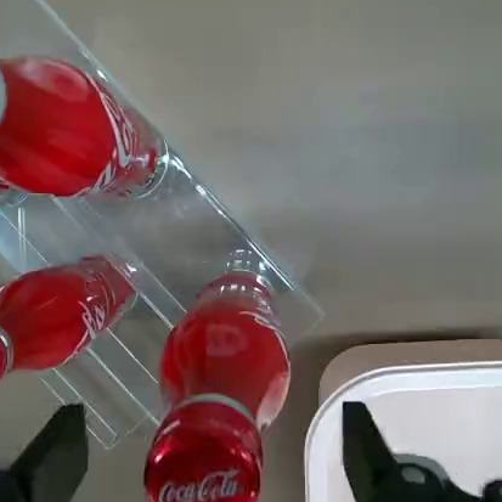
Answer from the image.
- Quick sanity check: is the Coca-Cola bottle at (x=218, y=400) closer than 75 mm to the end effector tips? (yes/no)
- yes
